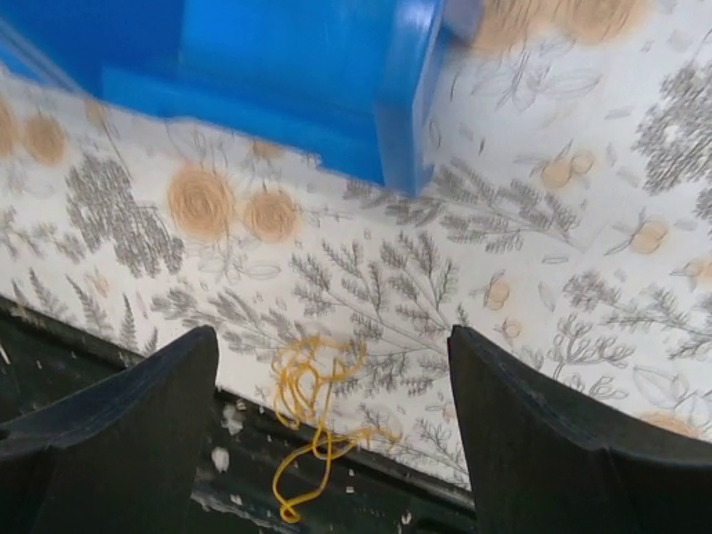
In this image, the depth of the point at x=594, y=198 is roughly 236 millimeters.
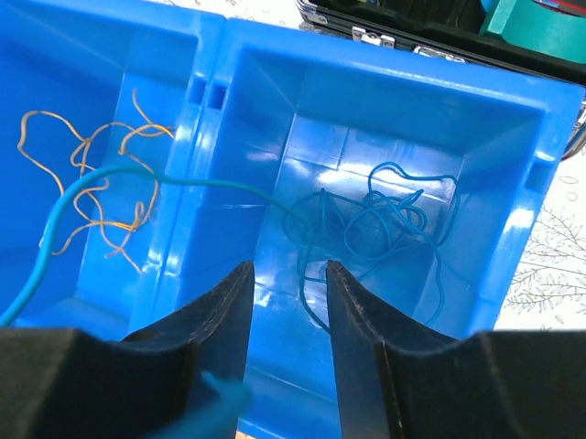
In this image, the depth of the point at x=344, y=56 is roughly 154 millimeters.
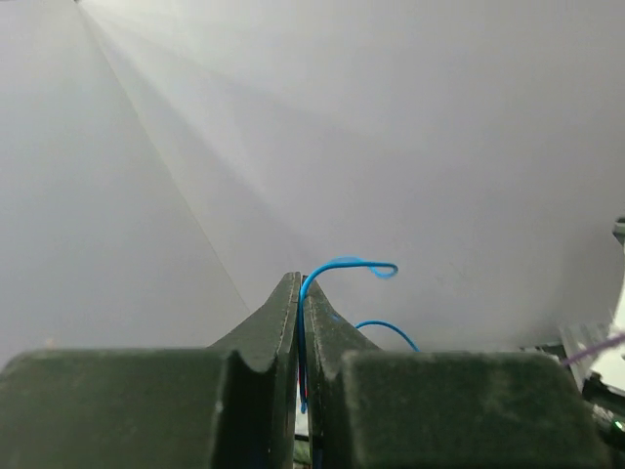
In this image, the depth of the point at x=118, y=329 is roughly 713 millimeters.
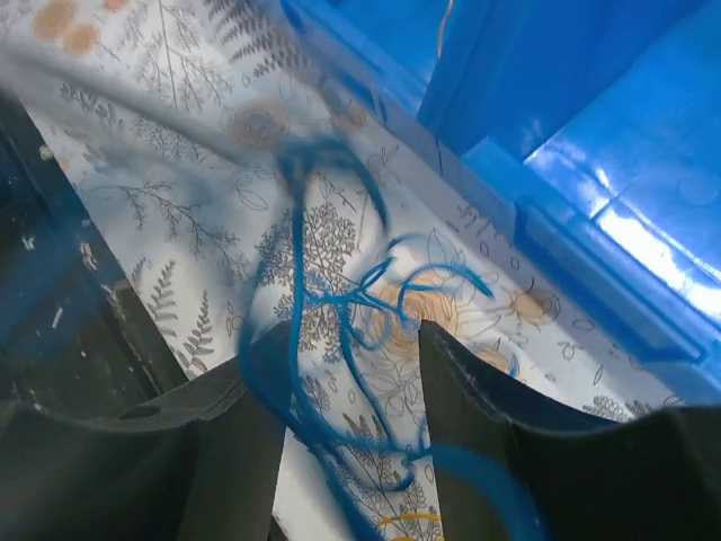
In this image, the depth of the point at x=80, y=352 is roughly 253 millimeters.
